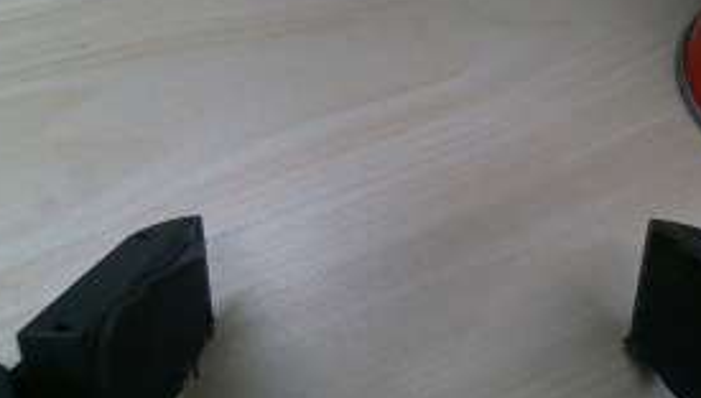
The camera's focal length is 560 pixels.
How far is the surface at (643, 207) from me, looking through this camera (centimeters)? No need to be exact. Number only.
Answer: 11
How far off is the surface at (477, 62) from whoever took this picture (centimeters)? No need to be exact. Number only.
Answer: 14
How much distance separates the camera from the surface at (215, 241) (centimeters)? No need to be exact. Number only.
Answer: 11
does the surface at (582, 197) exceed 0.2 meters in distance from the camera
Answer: no
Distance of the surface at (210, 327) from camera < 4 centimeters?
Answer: no
